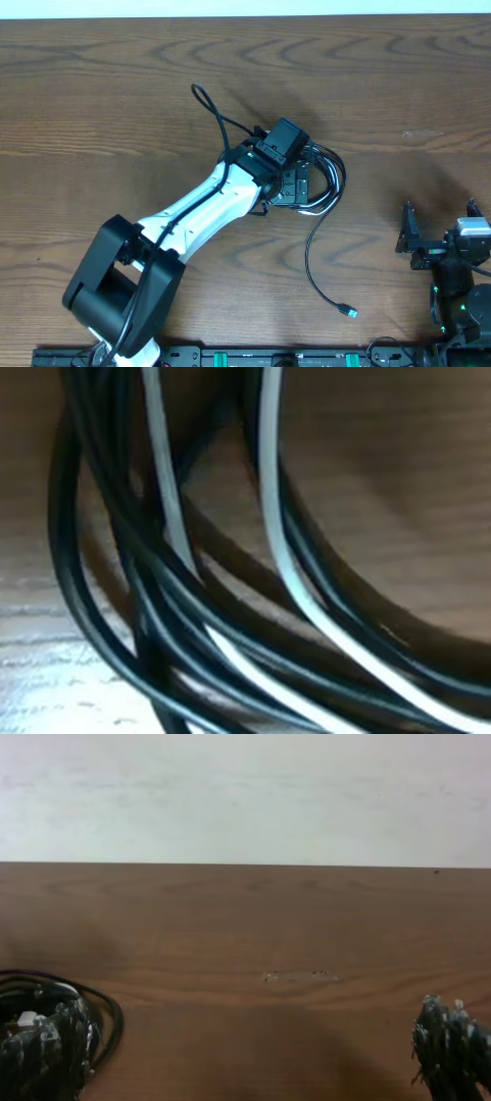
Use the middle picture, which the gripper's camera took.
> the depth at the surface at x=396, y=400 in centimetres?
13.8
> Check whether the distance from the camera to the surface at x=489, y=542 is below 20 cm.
yes
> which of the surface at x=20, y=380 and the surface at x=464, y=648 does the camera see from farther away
surface at x=464, y=648
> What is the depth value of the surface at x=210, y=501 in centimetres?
13.5
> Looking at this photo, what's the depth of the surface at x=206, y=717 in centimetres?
13.4
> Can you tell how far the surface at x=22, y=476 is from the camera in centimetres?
12.9
